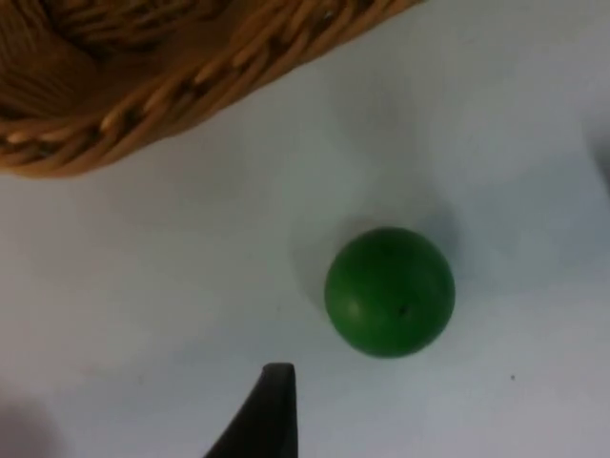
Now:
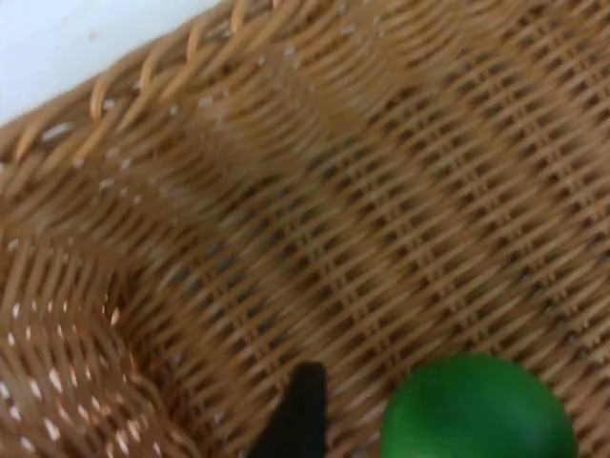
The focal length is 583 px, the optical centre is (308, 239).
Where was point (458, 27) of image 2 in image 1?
out of view
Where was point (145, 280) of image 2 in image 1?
out of view
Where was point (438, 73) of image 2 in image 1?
out of view
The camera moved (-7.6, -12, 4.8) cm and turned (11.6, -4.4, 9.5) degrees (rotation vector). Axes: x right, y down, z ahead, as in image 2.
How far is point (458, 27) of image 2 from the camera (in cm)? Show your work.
Same point in image 1: out of view, so can't triangulate
Depth by eye ~ 17.7 cm
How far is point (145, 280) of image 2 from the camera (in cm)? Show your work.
Same point in image 1: out of view, so can't triangulate
Depth by eye ~ 17.3 cm
